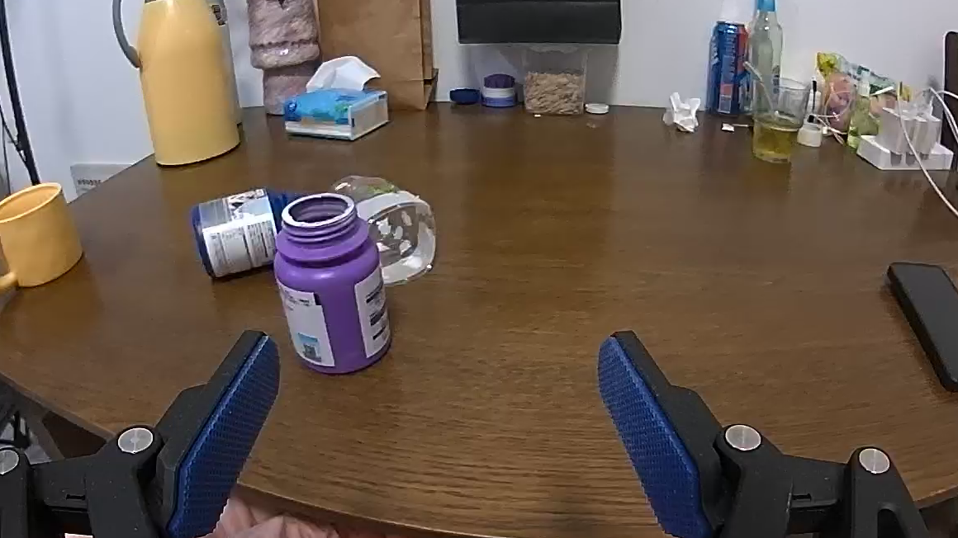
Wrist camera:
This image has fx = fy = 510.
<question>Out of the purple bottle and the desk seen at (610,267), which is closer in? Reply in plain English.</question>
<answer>It looks like the purple bottle is nearer.</answer>
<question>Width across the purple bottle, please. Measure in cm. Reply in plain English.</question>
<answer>That'd be about 6 cm.</answer>
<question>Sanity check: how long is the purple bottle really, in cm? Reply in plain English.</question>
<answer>About 11 cm.</answer>
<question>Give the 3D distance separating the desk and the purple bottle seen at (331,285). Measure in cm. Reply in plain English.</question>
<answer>Roughly 22 cm in a straight line.</answer>
